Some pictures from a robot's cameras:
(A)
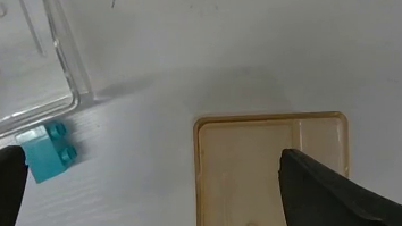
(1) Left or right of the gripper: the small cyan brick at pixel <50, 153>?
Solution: left
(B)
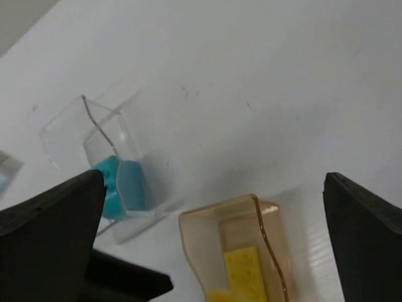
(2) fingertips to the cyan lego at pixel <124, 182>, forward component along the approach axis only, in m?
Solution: 0.155
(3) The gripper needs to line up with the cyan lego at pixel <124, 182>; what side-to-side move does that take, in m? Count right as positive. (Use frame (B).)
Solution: -0.110
